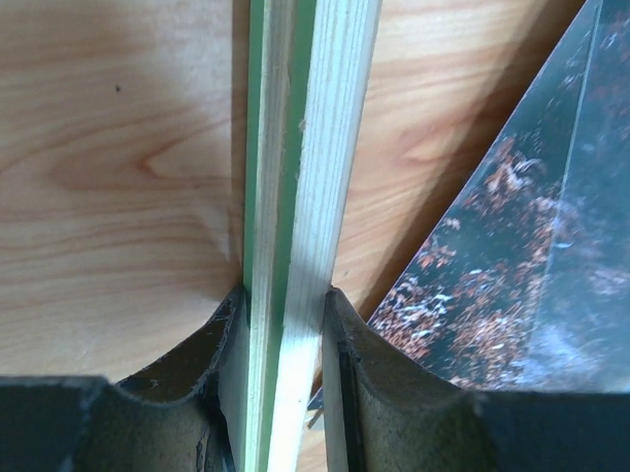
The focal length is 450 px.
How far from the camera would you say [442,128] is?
0.497 ft

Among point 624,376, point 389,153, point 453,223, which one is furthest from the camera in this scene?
point 624,376

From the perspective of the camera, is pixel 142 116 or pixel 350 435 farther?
pixel 142 116

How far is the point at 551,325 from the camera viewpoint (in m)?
0.262

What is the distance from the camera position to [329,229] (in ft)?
0.414

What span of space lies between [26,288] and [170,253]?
0.124 ft

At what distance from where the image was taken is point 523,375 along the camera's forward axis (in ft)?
0.966

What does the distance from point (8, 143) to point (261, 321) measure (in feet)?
0.286

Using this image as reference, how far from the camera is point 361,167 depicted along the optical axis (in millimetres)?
144

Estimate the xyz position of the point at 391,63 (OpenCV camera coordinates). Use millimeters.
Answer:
(21, -48, 126)

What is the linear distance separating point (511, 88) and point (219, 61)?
0.345 feet

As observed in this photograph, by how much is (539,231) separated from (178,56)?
6.55 inches

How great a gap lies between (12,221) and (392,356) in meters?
0.090

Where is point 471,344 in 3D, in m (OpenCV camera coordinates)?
(0.083, 0.058, 0.241)

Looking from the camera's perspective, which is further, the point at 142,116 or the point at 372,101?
the point at 372,101

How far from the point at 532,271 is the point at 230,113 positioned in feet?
0.559

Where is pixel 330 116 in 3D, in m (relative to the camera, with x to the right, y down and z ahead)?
(0.003, -0.028, 0.104)

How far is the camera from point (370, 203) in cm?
15.6

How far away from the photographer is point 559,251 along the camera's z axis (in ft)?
0.706

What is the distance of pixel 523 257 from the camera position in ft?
0.676

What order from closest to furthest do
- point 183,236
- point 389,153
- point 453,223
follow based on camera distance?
point 183,236 → point 389,153 → point 453,223

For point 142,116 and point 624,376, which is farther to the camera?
point 624,376

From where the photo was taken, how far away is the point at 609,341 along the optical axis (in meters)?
0.308
